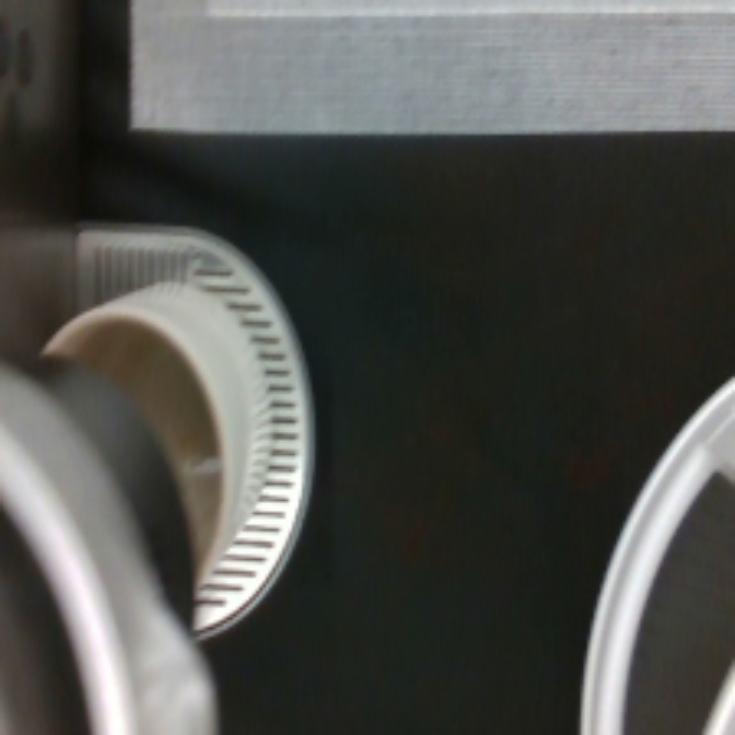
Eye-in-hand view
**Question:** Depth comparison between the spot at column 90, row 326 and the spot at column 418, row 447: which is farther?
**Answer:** The spot at column 418, row 447, by depth.

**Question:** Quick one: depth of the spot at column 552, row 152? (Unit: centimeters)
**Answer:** 44.0 centimetres or so.

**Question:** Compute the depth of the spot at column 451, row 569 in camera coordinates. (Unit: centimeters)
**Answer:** Roughly 46.1 centimetres from the viewpoint.

